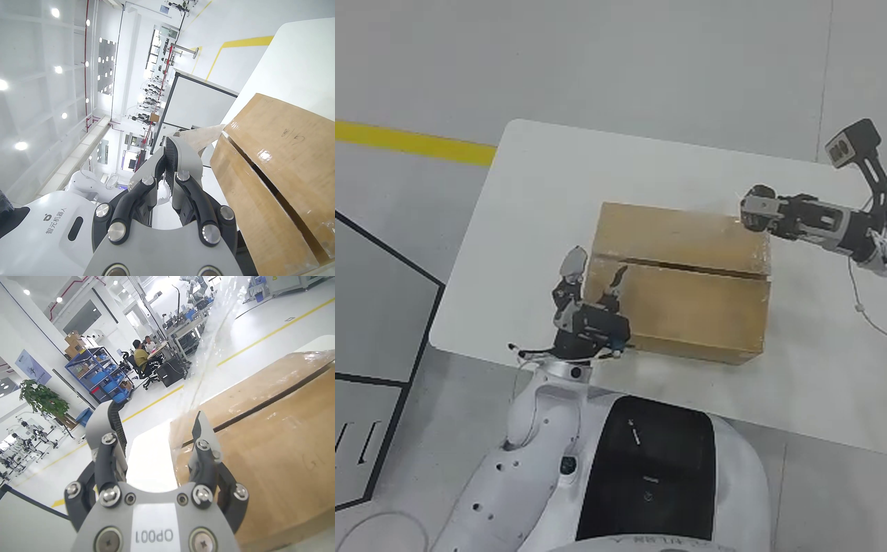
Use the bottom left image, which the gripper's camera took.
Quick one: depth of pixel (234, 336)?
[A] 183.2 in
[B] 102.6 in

[B] 102.6 in

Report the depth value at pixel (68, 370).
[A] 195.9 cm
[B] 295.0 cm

[B] 295.0 cm

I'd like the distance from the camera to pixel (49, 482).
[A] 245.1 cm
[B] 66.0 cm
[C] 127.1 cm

[A] 245.1 cm

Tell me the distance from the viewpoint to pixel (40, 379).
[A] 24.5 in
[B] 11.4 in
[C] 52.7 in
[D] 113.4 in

[D] 113.4 in

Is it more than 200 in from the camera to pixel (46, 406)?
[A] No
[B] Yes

[A] No

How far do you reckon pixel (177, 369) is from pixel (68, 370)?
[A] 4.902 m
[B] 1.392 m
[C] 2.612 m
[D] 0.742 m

[C] 2.612 m

